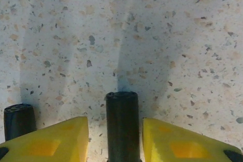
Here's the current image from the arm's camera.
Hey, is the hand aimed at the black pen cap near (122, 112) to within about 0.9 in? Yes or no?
yes

